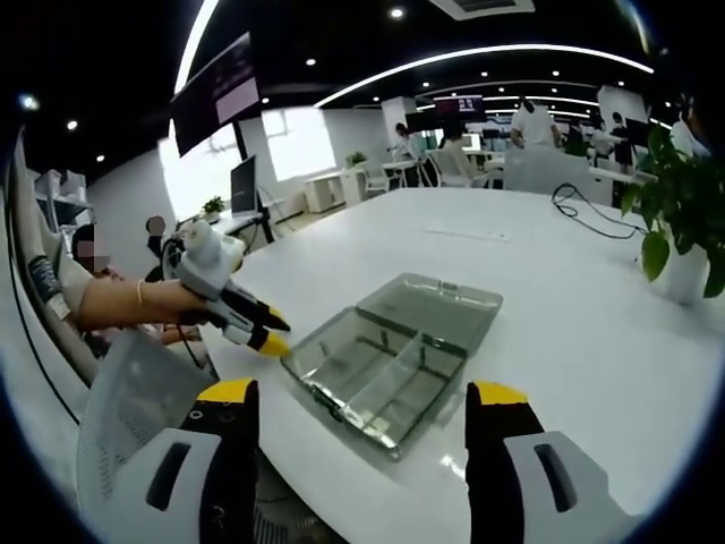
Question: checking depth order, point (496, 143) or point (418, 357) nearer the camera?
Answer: point (418, 357)

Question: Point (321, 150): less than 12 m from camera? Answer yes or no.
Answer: Yes.

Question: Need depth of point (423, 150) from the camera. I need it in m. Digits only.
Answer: 3.45

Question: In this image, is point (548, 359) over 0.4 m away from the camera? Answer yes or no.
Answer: No.

